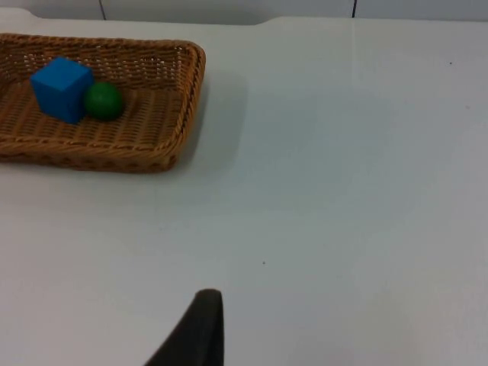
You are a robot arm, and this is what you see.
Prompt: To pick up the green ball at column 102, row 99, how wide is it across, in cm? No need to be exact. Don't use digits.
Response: four centimetres

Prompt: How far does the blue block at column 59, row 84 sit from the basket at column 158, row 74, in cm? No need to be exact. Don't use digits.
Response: twelve centimetres

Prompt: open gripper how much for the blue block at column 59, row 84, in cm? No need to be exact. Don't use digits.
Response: six centimetres

